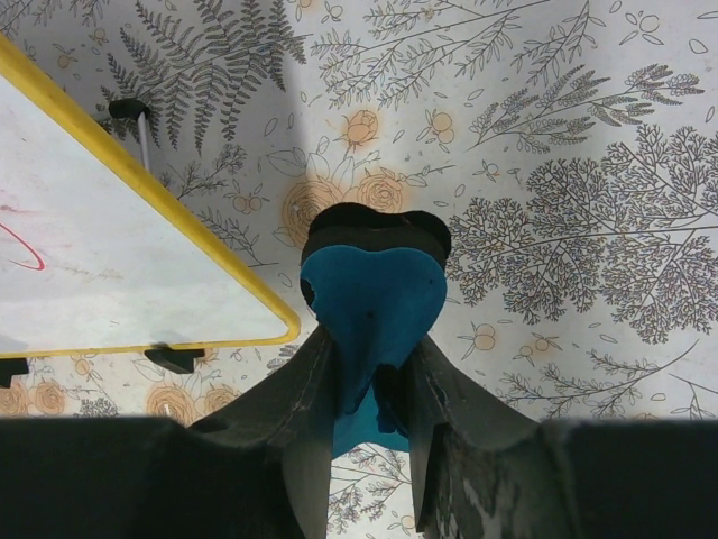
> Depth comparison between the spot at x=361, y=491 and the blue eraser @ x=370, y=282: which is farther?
Farther: the spot at x=361, y=491
